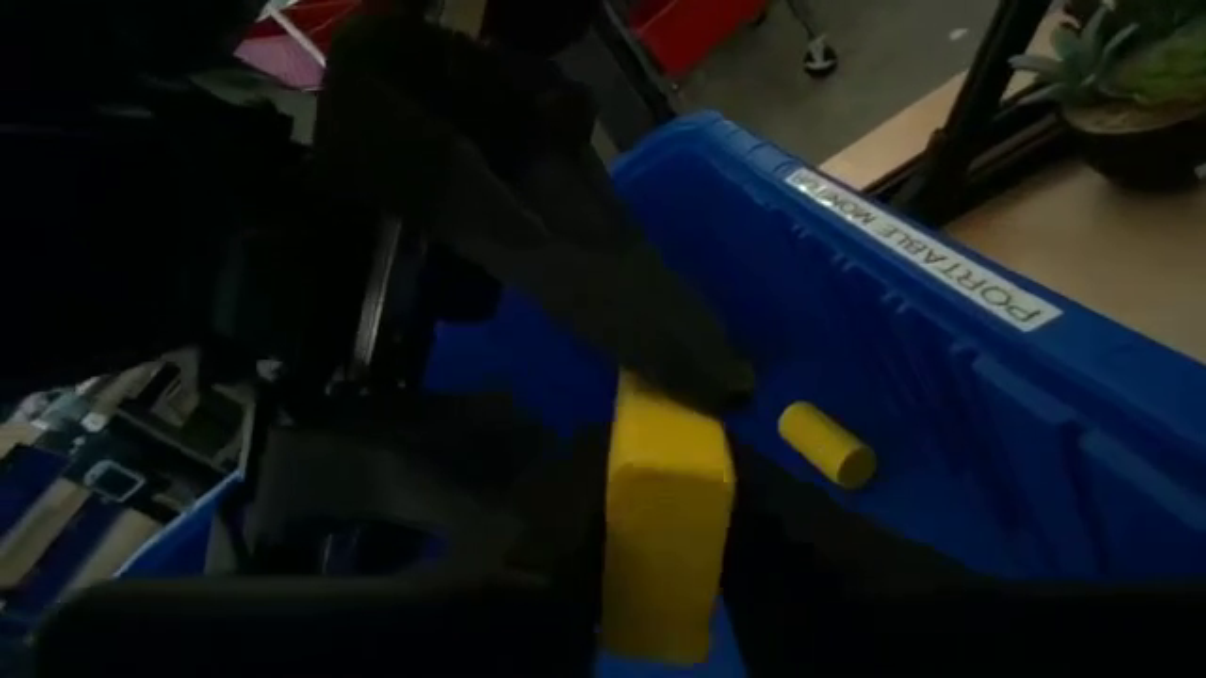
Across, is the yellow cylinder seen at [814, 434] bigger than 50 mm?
No.

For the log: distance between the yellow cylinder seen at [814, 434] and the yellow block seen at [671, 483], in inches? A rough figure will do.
It comes to 13 in.

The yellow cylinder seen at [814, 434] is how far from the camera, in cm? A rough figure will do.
Roughly 37 cm.

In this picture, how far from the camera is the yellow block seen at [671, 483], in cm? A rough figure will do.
Estimated at 8 cm.

